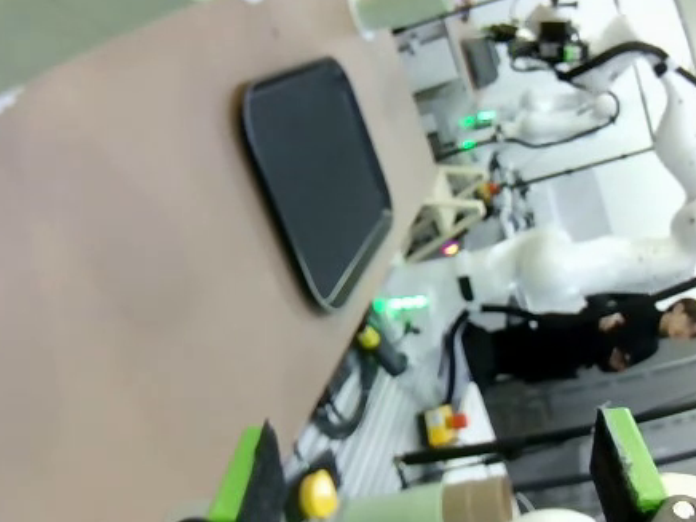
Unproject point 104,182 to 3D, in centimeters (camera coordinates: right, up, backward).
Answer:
(-16.7, 5.1, -37.1)

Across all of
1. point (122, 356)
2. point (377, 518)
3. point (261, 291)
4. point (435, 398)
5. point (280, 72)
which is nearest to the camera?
point (122, 356)

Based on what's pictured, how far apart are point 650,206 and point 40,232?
287.5cm

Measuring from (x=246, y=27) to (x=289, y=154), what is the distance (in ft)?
0.49

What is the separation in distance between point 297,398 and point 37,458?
0.959ft

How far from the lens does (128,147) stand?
1.311 feet

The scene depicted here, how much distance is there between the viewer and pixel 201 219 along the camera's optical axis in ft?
1.53

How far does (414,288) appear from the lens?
3.841ft

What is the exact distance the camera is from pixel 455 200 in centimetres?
218.6

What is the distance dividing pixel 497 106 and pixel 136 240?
2.60 m

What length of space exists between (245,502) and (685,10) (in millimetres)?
4155

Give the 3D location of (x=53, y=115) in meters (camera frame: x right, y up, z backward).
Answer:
(-0.192, 0.090, -0.335)

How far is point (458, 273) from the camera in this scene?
44.75 inches

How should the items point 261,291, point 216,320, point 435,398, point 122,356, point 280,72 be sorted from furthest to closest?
1. point 435,398
2. point 280,72
3. point 261,291
4. point 216,320
5. point 122,356

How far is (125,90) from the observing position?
1.329 ft

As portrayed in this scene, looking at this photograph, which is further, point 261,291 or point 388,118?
point 388,118

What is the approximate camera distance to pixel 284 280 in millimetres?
571

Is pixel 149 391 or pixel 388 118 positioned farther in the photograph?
pixel 388 118

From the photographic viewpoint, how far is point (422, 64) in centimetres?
253.8

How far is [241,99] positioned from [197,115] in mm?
86

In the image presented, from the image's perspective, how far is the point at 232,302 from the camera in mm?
482

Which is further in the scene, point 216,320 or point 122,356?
point 216,320

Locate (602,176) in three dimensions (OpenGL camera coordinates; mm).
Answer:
(1269, 415, -2691)
